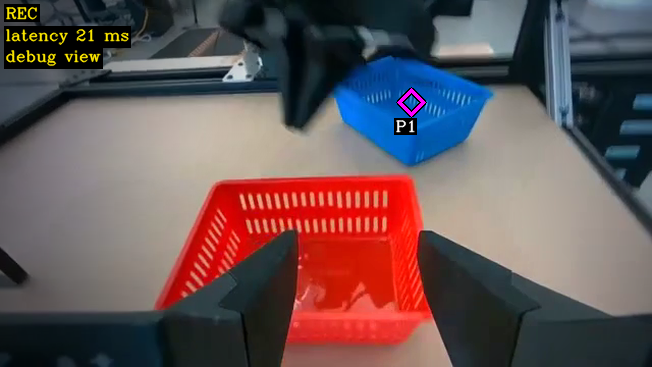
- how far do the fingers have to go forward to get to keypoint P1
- 34.0 centimeters
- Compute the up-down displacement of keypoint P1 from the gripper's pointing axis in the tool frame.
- 1.2 centimeters up
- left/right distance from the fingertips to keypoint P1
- 9.6 centimeters to the right
